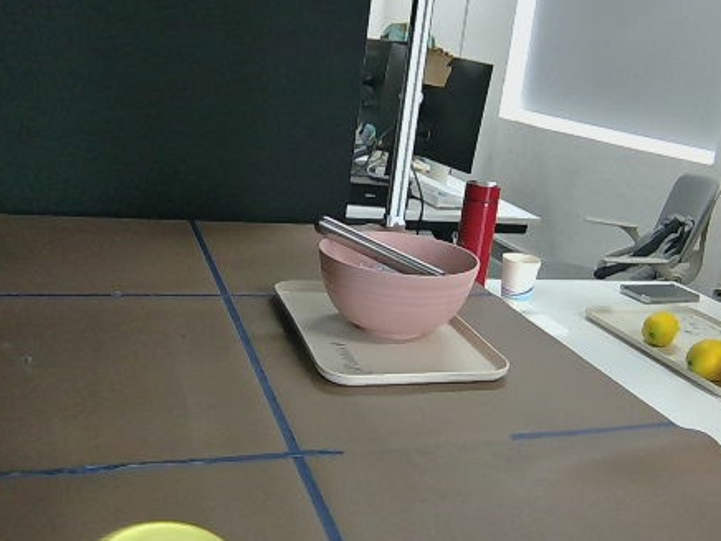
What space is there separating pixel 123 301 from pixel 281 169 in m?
0.560

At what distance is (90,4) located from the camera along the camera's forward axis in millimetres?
1256

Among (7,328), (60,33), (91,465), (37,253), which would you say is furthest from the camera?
(60,33)

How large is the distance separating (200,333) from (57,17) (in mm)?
682

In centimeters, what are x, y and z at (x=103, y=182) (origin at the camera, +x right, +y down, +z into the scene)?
(-44.8, -15.3, 133.9)

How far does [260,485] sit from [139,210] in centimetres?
87.9

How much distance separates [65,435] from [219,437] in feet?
0.407

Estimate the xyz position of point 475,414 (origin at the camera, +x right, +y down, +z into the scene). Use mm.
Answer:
(114, 142, 757)

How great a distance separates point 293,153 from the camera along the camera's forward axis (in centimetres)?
144.2

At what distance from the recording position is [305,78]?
1411 mm

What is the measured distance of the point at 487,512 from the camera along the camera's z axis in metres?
0.598

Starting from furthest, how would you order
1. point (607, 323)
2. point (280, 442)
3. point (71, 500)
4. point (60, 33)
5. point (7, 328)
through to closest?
point (607, 323) > point (60, 33) > point (7, 328) > point (280, 442) > point (71, 500)

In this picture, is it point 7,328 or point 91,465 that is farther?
point 7,328

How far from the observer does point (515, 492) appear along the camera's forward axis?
62.9 cm

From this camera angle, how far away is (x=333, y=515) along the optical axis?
57.2 centimetres

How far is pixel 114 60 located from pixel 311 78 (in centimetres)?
34.7

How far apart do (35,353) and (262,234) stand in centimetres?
60.1

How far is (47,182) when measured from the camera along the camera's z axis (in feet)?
4.300

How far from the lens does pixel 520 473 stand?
0.658 metres

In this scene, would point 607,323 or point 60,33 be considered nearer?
point 60,33

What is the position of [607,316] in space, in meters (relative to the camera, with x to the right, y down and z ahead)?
(0.462, 0.087, 1.423)

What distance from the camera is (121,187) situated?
1.352 m

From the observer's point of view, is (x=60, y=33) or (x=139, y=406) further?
(x=60, y=33)
